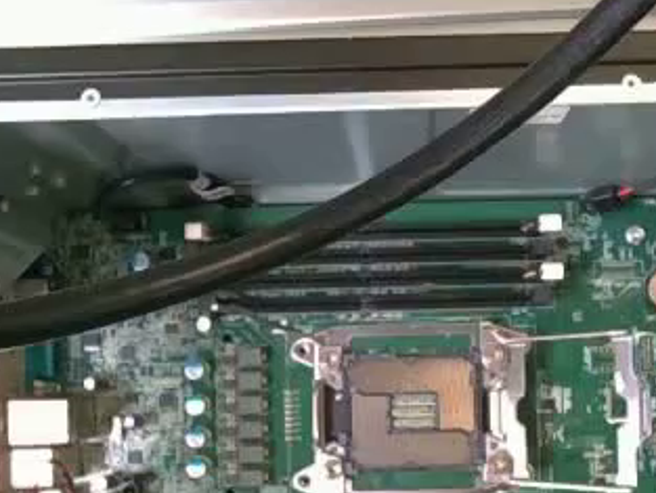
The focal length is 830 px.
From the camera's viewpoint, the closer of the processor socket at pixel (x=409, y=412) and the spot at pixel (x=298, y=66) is the spot at pixel (x=298, y=66).
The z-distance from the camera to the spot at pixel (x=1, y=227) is 0.295 m.
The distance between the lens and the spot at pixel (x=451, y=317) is 0.354 m.
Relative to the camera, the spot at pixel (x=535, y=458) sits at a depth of 0.335 m.
